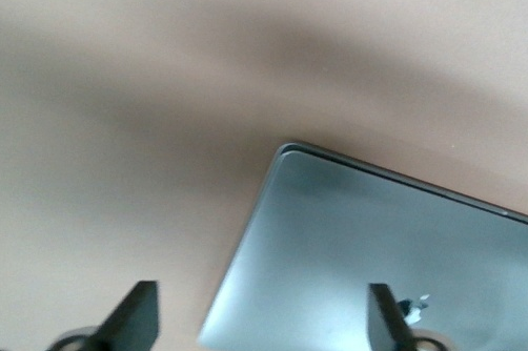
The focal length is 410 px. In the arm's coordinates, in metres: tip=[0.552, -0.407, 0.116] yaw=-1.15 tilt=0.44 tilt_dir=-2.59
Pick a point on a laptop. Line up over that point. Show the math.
Laptop: at (391, 264)
Where the gripper would land: (261, 144)
Offset right in the picture ≈ 0.097 m
Offset up in the picture ≈ -0.109 m
Picture right, in the arm's axes = (cos(yaw), sin(yaw)) = (cos(-1.15), sin(-1.15)) = (0.408, -0.913)
Picture up, in the arm's axes = (-sin(yaw), cos(yaw)) = (0.913, 0.408)
Move = offset right × picture right + offset up × picture up = 0.097 × (0.408, -0.913) + (-0.109) × (0.913, 0.408) = (-0.060, -0.133) m
New position = tip + move = (0.552, -0.407) + (-0.060, -0.133) = (0.492, -0.540) m
Distance to move = √((-0.060)² + (-0.133)²) = 0.146 m
Lined up to begin with (within 0.02 m)? 0.146 ≥ 0.02, so no
